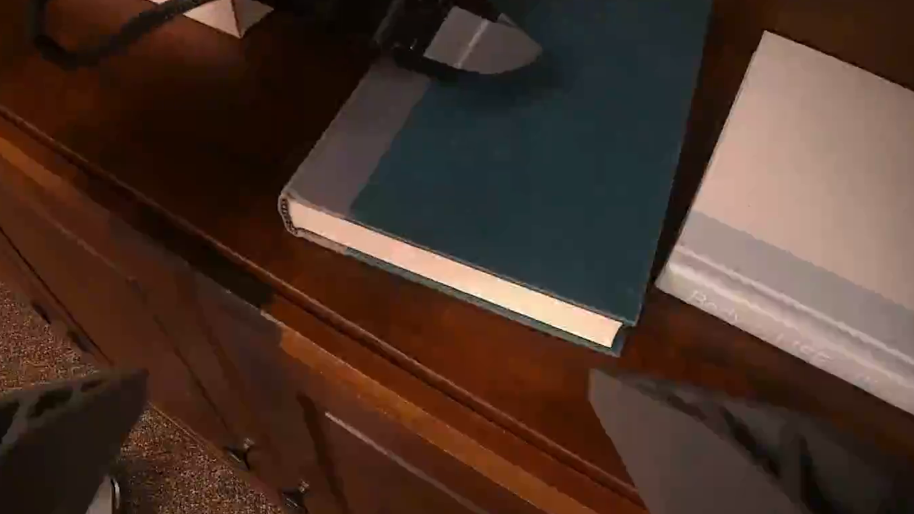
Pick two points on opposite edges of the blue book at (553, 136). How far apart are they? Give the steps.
Real size ~ 15.7 cm
Edge pixels: (366, 75), (672, 176)
Size in pixels = sqrt((672 - 366)**2 + (176 - 75)**2) = 322 px
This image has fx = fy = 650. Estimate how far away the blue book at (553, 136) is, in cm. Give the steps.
Depth = focal length * real size / size in pixels = 650 * 15.7 / 322 = 31.7 cm
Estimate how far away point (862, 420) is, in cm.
24.5
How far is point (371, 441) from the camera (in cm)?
33.1
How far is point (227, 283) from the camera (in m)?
0.32
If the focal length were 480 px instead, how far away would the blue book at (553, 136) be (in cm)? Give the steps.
Depth = focal length * real size / size in pixels = 480 * 15.7 / 322 = 23.4 cm
